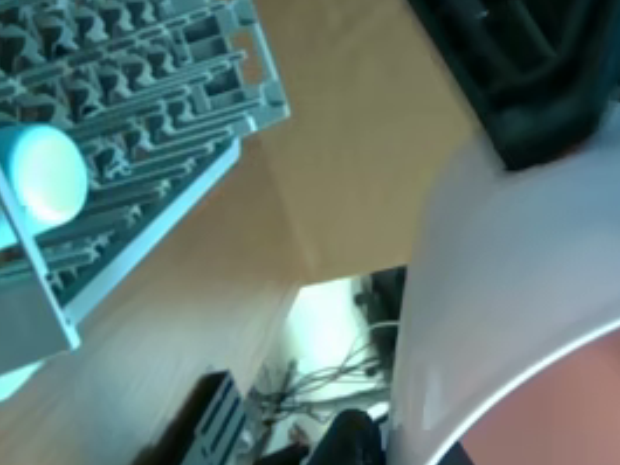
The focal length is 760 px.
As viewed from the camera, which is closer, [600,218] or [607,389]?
[600,218]

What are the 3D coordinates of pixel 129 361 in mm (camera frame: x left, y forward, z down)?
(147, 652, 105)

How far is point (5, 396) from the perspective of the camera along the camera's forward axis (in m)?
0.469

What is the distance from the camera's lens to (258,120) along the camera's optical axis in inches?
33.59

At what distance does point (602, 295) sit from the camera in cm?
6.6

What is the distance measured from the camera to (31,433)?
530 mm

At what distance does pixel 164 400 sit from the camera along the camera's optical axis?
69.0cm

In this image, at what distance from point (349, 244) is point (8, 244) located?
69.1 cm

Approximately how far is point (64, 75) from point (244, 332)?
36.9 cm

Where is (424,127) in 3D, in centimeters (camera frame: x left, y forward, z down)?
(-15.2, 98.3, -13.8)

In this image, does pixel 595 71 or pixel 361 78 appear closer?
pixel 595 71

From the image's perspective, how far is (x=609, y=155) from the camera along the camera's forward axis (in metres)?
0.098

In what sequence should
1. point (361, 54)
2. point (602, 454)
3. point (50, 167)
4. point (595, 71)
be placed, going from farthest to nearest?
point (361, 54) → point (50, 167) → point (602, 454) → point (595, 71)

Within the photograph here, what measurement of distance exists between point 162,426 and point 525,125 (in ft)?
2.021

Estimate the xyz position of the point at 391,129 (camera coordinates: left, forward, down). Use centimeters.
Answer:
(-11.0, 99.6, -13.6)

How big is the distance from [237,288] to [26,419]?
369mm

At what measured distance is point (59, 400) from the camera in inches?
22.15

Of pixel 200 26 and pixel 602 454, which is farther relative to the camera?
pixel 200 26

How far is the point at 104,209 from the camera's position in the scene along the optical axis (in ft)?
2.066

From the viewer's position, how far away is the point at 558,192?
9.2 cm

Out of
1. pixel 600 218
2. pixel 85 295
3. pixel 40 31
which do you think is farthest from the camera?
pixel 40 31

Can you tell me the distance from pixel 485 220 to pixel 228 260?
0.783m

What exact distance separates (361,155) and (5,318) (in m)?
0.655
